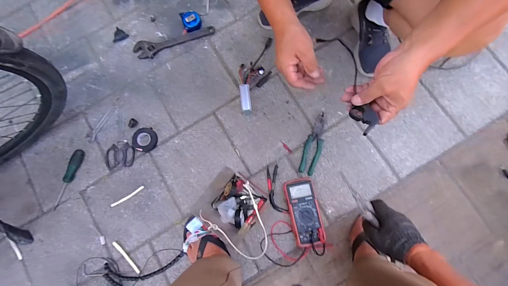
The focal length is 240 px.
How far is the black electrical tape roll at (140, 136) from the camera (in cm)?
78.5
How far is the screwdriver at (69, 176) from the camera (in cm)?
77.4
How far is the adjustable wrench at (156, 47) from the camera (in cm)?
85.2
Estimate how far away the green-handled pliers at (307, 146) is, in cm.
75.3
